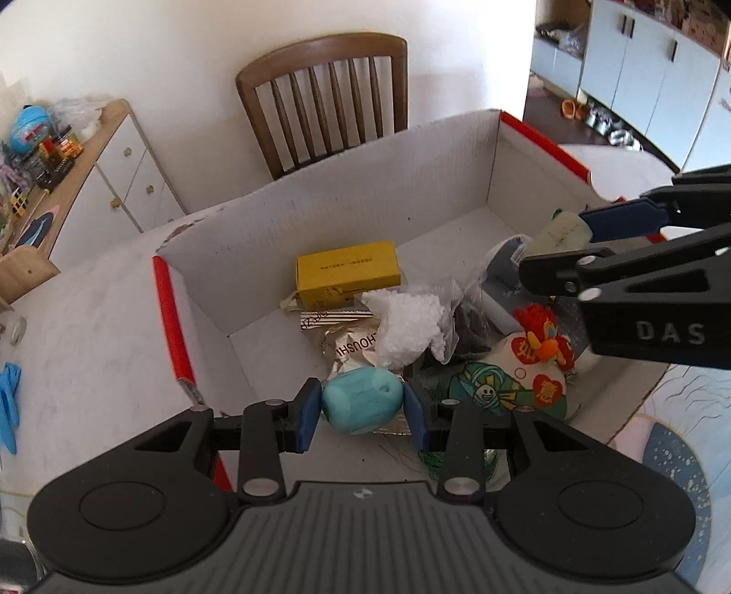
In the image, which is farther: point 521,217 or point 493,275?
point 521,217

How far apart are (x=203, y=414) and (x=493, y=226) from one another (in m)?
0.292

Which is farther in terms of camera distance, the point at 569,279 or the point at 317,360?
the point at 317,360

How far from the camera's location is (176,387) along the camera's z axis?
250mm

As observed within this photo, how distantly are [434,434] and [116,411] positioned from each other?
29.2 cm

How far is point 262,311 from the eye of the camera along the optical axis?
10.55 inches

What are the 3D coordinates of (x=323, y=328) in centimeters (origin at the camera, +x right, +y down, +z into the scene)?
(-2.6, 1.7, 23.1)

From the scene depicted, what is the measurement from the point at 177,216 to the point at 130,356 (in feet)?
2.735

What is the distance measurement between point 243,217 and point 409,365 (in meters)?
0.136

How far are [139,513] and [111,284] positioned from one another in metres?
0.382

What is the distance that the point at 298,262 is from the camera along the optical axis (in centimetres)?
23.8

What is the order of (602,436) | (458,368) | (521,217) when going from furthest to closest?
(521,217) > (458,368) > (602,436)

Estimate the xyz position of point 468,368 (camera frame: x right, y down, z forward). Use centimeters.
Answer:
(6.6, 4.0, 20.1)

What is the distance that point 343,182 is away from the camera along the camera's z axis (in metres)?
0.221

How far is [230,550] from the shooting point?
42 millimetres

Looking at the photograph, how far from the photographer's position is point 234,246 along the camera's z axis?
0.690ft

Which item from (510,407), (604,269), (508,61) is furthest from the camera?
(508,61)

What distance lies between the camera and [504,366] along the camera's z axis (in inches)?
7.43

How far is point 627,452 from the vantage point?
180 millimetres

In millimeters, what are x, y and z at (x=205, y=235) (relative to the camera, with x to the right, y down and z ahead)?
(-96, -42, 193)

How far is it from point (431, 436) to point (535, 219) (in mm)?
239

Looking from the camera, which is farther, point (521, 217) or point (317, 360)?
point (521, 217)

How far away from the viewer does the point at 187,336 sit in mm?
161
